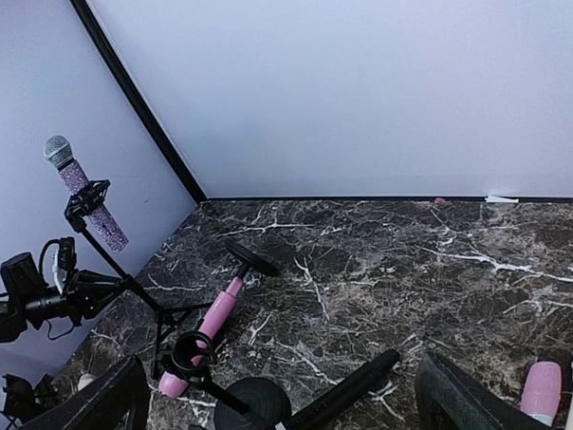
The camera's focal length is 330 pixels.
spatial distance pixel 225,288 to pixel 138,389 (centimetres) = 55.8
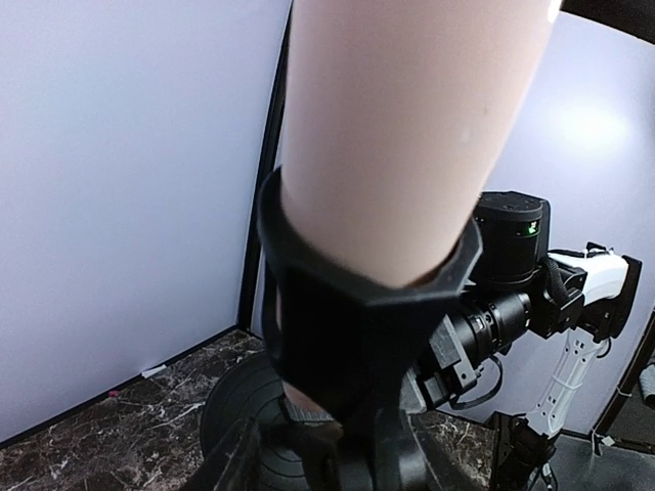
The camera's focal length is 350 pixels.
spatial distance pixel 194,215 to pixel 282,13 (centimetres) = 55.1
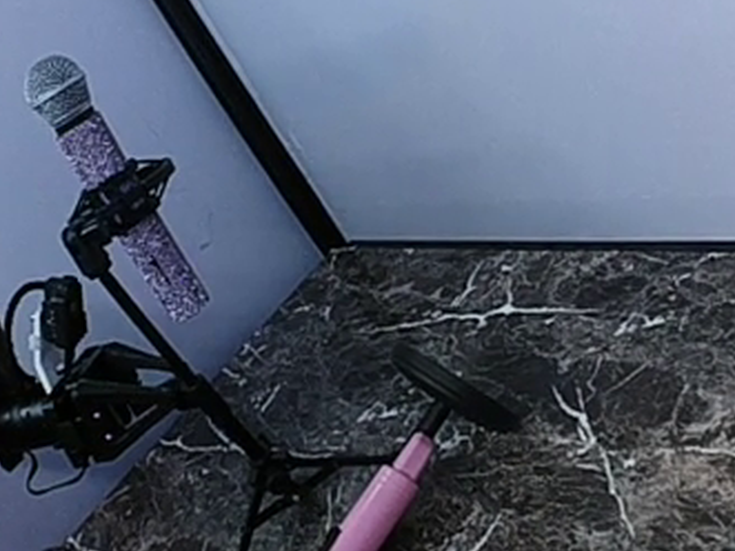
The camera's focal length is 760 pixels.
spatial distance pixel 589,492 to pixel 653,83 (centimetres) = 32.6
